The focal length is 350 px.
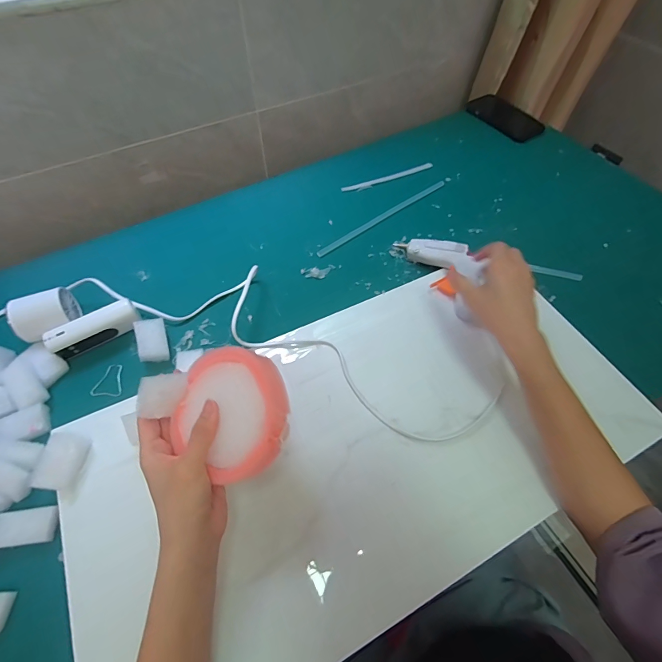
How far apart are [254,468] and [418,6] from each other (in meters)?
0.818

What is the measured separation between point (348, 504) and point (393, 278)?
0.295 m

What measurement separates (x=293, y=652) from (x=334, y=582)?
5.7 cm

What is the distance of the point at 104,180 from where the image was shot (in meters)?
0.601

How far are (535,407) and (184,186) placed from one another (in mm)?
682

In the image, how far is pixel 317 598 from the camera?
12.15 inches

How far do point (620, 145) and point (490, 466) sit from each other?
1.071 m

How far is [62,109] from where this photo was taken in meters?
0.508

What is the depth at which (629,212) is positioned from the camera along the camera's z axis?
555 millimetres

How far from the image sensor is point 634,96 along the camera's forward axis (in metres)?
0.861

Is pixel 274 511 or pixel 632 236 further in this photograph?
pixel 632 236

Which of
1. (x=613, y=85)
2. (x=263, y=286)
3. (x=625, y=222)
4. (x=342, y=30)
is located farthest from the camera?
(x=613, y=85)

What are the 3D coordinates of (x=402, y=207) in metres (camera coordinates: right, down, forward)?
(0.118, -0.203, 0.580)

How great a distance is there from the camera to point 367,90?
2.362ft

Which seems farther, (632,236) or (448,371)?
(632,236)

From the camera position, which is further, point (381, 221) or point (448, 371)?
point (381, 221)

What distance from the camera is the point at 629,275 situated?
500 mm

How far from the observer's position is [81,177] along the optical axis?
0.581 metres

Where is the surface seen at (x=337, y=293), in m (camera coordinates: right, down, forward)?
(0.009, -0.050, 0.478)

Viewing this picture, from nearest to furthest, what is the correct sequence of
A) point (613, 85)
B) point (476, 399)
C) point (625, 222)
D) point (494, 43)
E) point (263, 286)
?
1. point (476, 399)
2. point (263, 286)
3. point (625, 222)
4. point (494, 43)
5. point (613, 85)

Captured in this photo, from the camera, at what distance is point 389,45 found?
67.6cm

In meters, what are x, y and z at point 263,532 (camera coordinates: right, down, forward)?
(-0.064, 0.189, 0.333)

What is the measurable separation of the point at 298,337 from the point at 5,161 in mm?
512
